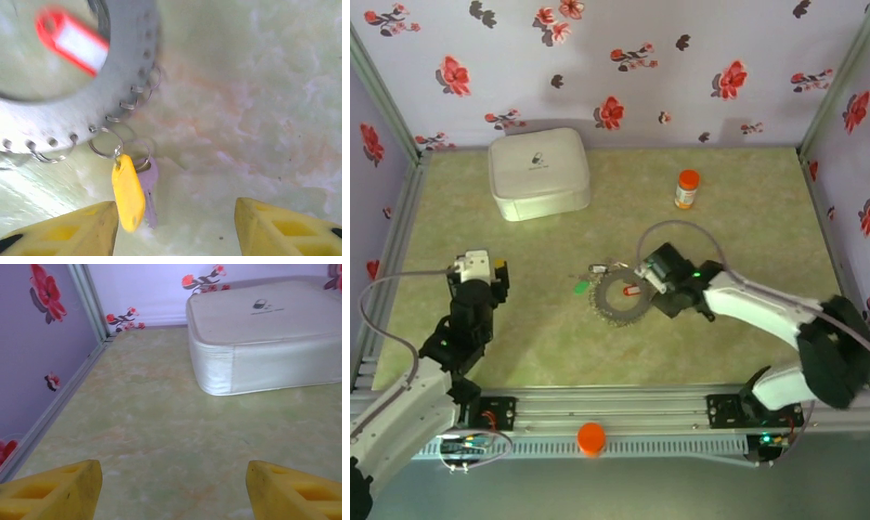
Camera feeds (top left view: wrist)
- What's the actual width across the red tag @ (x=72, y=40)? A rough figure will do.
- Roughly 25 millimeters
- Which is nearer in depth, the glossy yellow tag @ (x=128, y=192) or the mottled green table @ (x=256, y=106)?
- The glossy yellow tag
